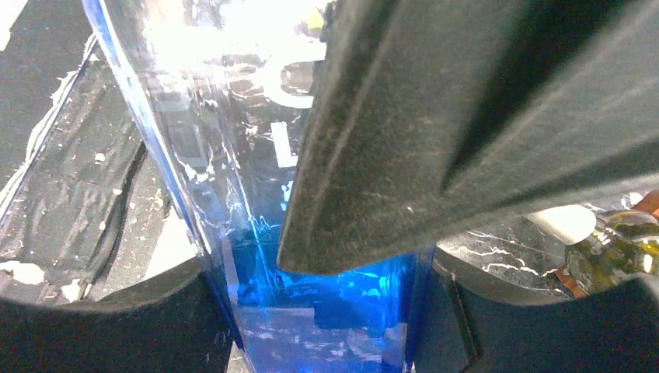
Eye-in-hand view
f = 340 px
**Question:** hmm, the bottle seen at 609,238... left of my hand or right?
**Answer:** right

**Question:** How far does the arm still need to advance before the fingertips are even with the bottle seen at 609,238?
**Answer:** 3.8 centimetres

